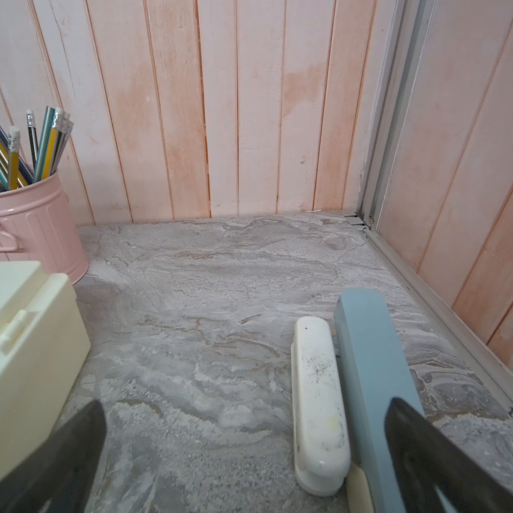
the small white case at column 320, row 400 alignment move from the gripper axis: right: 4.6 centimeters; down: 7.7 centimeters
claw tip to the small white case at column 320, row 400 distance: 11.2 centimeters
